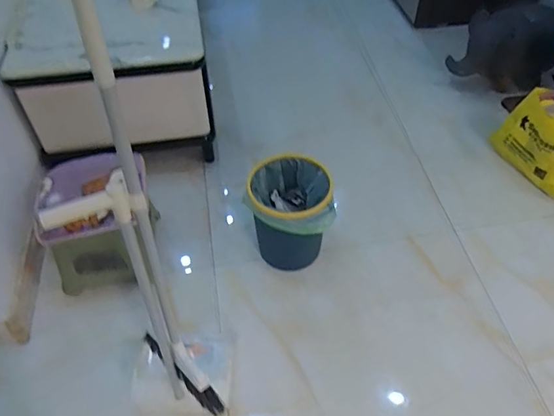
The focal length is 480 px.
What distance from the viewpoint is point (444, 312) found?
1.431m

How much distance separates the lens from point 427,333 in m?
1.390

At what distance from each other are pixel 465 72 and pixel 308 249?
3.701ft

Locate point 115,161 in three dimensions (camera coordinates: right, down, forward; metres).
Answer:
(-0.493, -0.142, 1.494)

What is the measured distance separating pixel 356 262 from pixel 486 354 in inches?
17.77

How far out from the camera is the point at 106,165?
1460mm

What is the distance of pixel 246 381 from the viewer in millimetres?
1269

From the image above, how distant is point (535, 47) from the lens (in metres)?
1.986

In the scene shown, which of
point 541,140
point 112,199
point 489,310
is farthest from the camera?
point 541,140

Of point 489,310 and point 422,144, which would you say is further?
point 422,144

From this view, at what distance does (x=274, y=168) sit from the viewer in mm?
1444

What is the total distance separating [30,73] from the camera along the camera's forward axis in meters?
1.609

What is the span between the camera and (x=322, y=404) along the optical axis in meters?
1.262

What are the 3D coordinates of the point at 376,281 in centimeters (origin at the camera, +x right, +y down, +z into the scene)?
(30.7, 22.5, 148.0)

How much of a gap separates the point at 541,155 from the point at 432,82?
25.04 inches

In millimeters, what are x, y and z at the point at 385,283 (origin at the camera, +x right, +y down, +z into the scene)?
(332, 230, 1473)

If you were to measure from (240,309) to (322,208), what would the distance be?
426mm

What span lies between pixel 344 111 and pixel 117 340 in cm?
122.7

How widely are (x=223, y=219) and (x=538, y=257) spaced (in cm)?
106.3

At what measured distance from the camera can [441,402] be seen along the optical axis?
1.280 metres

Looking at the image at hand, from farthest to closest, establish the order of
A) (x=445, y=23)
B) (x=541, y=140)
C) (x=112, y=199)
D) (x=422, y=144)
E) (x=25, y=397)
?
(x=445, y=23) > (x=422, y=144) > (x=541, y=140) > (x=25, y=397) > (x=112, y=199)

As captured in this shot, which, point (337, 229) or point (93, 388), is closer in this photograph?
point (93, 388)

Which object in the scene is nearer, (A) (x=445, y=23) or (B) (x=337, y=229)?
(B) (x=337, y=229)
